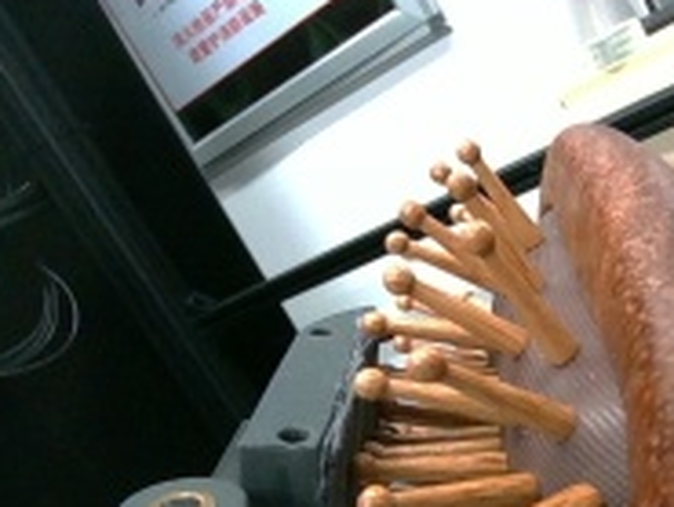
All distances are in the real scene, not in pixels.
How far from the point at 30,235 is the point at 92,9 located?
392 mm

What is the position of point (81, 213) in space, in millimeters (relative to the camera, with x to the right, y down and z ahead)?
(-415, -62, 1419)

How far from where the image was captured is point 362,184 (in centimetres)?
148.5

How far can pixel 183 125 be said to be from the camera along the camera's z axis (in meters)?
1.637

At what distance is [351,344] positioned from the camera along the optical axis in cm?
11.5

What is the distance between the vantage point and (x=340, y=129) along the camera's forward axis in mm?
1465

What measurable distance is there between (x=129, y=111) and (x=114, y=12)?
0.913ft

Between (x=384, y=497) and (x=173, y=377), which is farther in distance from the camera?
(x=173, y=377)

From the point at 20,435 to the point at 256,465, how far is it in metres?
1.389

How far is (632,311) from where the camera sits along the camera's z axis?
77 millimetres

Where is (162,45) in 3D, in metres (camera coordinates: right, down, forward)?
(-0.312, -0.380, 1.579)

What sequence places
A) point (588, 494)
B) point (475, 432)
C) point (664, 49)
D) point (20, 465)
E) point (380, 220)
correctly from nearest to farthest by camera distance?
point (588, 494) → point (475, 432) → point (664, 49) → point (20, 465) → point (380, 220)

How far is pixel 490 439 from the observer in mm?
101

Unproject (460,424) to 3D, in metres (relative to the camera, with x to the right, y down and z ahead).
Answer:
(0.016, 0.023, 0.102)

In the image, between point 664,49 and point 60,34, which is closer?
point 664,49

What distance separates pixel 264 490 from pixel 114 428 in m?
1.427

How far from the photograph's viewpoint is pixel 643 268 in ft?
0.260

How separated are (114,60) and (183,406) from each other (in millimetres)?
615

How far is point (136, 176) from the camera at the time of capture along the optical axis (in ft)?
4.724

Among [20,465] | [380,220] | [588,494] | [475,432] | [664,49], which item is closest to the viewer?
[588,494]

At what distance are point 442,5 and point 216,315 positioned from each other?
639mm

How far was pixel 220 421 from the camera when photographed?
149.3 centimetres

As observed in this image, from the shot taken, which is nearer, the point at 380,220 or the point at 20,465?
the point at 20,465
